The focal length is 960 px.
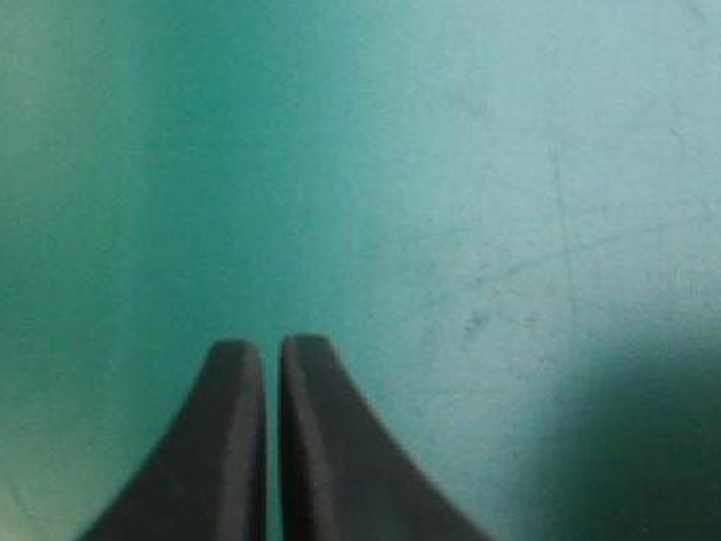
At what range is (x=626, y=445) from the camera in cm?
33.3

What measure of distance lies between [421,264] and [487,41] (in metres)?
0.092

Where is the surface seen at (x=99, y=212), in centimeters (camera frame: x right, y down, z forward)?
(-9.8, -2.1, 35.3)

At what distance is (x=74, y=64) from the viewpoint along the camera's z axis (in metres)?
0.368

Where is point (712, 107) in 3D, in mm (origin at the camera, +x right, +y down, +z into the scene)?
(126, -60, 358)

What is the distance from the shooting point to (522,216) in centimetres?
35.0

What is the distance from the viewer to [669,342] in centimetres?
34.0

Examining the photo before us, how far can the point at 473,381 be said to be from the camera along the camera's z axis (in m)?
0.337

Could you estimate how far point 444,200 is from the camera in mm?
352

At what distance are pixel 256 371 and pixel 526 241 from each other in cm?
25.1

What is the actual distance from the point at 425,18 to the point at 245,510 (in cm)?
31.0

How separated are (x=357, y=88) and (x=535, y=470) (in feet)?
0.487

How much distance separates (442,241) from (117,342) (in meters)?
0.122

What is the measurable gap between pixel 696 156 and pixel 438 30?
0.103 m

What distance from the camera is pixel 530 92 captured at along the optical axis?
36.1cm

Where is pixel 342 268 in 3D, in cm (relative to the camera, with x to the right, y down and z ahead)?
(-0.7, -0.1, 34.7)

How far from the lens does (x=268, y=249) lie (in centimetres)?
34.9

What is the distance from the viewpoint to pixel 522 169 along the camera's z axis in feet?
1.161
